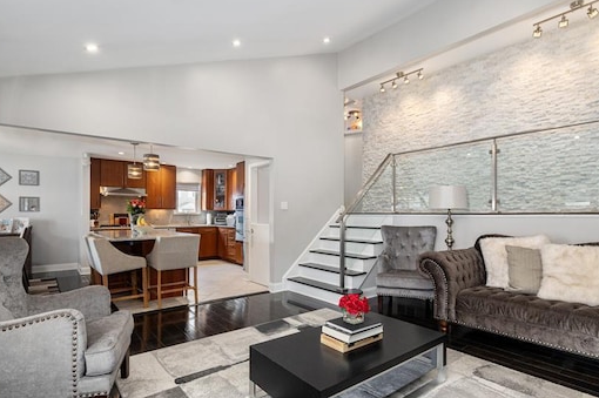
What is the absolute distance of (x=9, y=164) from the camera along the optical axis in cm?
689

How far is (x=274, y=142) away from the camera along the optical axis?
5.43m

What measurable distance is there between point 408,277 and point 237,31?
3485mm

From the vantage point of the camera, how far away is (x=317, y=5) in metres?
4.02

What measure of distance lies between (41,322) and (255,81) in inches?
172

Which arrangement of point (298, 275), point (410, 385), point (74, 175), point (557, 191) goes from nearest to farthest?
point (410, 385)
point (557, 191)
point (298, 275)
point (74, 175)

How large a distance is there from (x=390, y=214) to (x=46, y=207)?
278 inches

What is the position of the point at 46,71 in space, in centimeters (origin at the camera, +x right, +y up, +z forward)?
(-262, 131, 359)

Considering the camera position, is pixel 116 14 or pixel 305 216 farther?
pixel 305 216

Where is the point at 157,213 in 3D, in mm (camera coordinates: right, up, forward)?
(-3753, -395, 8937)

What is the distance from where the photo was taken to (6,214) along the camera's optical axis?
6.80 meters

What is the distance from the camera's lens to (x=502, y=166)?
4.23 m

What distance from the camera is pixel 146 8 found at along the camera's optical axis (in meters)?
2.87

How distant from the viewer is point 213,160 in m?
7.88

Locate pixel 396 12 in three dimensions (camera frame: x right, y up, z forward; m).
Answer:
(1.37, 2.62, 4.83)

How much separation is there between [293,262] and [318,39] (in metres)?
3.51

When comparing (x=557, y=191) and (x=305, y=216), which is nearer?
(x=557, y=191)

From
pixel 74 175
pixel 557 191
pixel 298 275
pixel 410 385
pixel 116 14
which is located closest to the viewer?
pixel 410 385

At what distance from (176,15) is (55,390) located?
3034 mm

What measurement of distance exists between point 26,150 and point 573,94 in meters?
9.12

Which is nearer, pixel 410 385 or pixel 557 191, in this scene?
pixel 410 385

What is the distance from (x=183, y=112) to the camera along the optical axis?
4561mm

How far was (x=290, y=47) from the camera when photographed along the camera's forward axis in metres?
5.18
